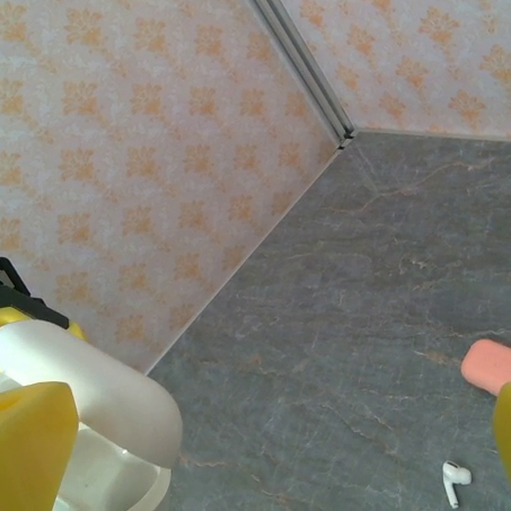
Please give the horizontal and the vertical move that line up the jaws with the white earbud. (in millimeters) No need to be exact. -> Right: 140 millimeters / down: 259 millimeters
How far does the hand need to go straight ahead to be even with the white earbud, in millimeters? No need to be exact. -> 168 millimeters
